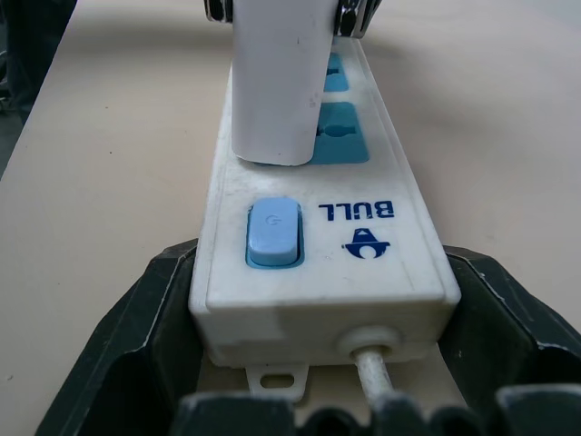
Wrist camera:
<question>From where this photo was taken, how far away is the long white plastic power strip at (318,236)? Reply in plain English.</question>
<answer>The range from the camera to the long white plastic power strip at (318,236) is 3.2 in.</answer>
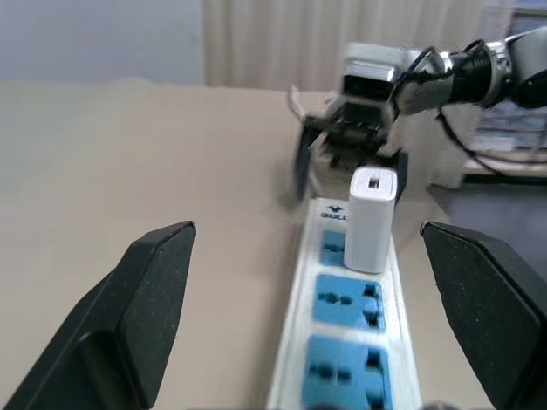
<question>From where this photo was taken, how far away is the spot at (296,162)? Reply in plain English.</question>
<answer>The range from the camera to the spot at (296,162) is 11.9 in.</answer>
